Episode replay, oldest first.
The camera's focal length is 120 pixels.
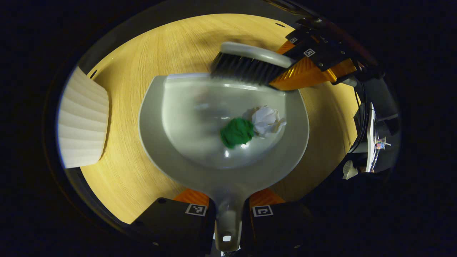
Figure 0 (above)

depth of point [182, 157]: 12.0 cm
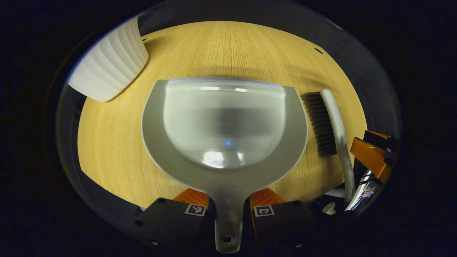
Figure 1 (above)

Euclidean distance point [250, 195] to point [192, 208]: 5.4 cm
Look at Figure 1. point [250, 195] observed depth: 8.8 cm
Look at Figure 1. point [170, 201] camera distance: 6.7 cm
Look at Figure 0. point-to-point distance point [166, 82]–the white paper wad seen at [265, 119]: 13.5 cm
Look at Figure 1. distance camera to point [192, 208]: 6.2 cm
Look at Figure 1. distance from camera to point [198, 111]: 12.6 cm
